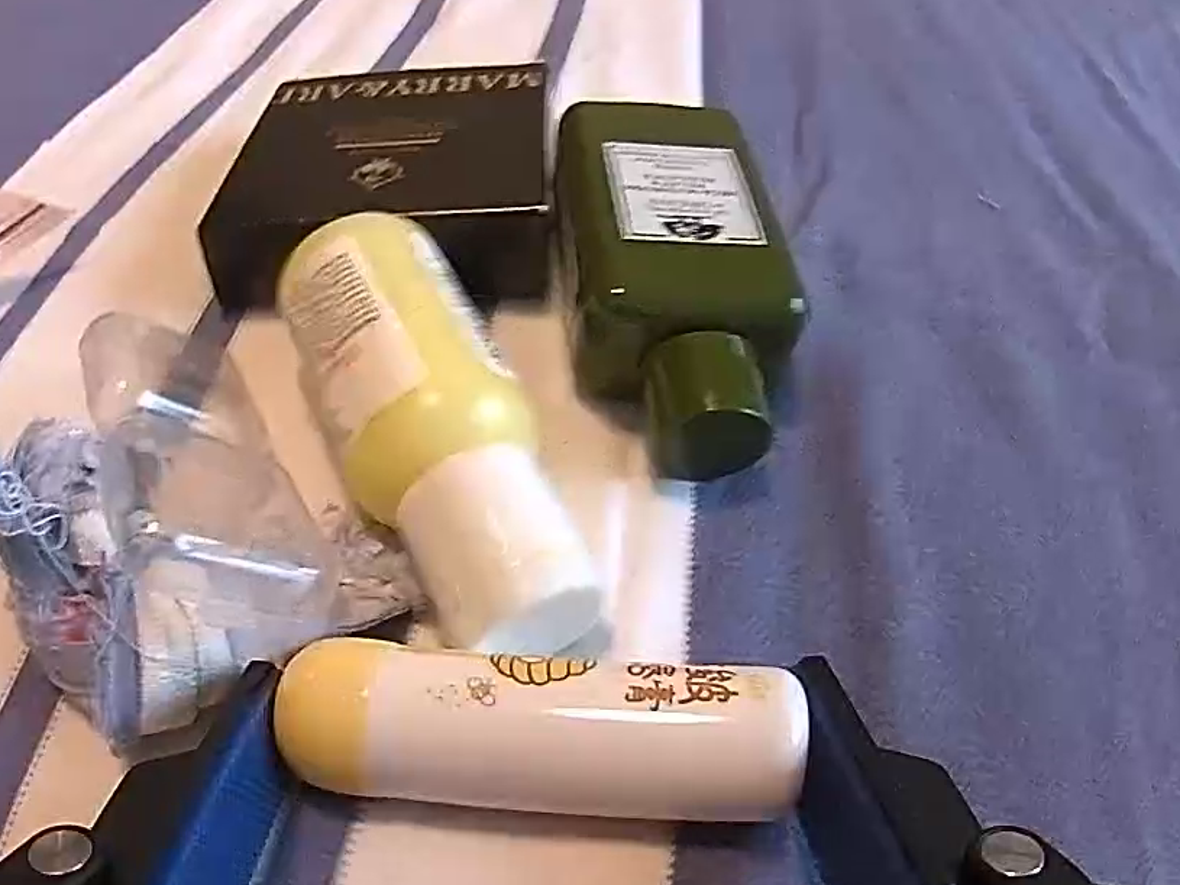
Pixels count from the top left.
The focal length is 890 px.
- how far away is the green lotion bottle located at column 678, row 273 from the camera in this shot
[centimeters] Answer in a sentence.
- The depth of the green lotion bottle located at column 678, row 273 is 14.8 centimeters.
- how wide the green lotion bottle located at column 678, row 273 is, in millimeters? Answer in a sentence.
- For the green lotion bottle located at column 678, row 273, the width is 41 millimeters.
